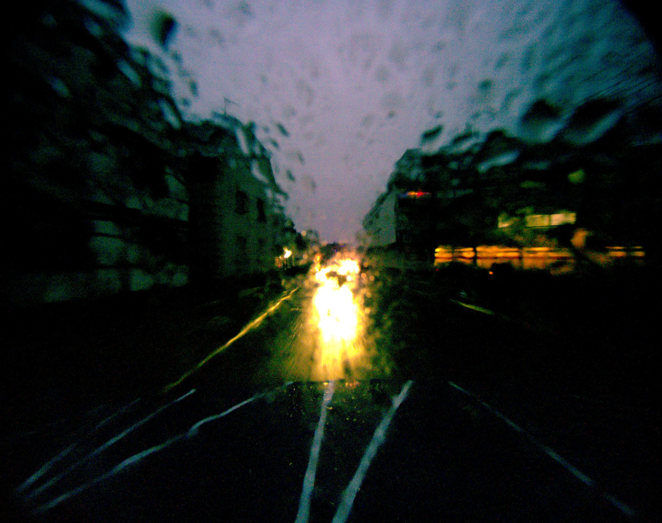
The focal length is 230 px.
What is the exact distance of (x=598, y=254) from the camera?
20116mm

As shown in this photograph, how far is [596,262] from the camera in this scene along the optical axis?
17567mm

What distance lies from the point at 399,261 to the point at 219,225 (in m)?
20.7

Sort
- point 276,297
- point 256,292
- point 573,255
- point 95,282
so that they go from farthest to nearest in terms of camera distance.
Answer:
point 573,255, point 256,292, point 276,297, point 95,282

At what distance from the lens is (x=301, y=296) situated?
39.4ft

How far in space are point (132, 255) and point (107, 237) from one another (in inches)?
31.7

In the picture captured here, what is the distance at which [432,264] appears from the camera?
2475cm

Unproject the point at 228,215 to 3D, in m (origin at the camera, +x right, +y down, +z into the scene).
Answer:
(-4.98, -2.34, 11.14)

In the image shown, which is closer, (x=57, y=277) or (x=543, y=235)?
(x=57, y=277)

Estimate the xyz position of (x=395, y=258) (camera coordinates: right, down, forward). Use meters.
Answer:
(7.69, -0.67, 28.16)

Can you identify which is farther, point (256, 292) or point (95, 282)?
point (256, 292)

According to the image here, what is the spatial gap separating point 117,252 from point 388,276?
2297 cm

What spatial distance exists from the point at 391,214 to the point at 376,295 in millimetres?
17391

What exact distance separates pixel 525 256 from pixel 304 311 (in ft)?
79.1

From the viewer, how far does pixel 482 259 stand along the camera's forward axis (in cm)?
1944

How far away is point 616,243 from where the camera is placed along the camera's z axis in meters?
19.6

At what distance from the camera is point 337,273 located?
1865cm

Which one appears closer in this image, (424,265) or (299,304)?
(299,304)

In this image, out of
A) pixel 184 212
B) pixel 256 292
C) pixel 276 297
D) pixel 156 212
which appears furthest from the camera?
pixel 256 292

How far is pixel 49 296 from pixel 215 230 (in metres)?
5.78

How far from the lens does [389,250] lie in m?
31.8

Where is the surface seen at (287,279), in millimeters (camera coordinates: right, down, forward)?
(-4416, 1504, 22974)

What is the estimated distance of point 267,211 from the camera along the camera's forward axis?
16.0m
